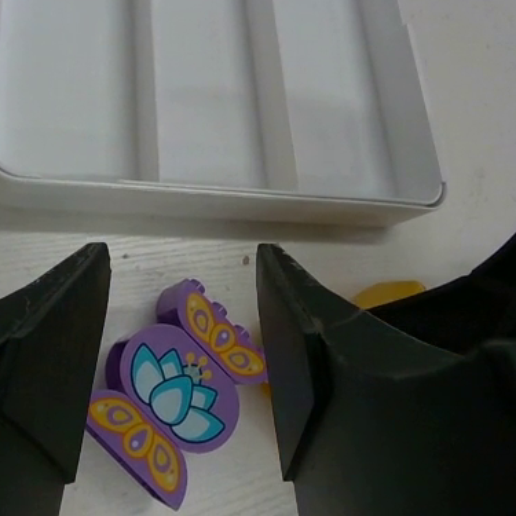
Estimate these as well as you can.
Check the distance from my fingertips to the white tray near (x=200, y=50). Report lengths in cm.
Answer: 21.8 centimetres
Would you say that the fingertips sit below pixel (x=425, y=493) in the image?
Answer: no
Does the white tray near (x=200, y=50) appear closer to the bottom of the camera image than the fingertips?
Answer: no
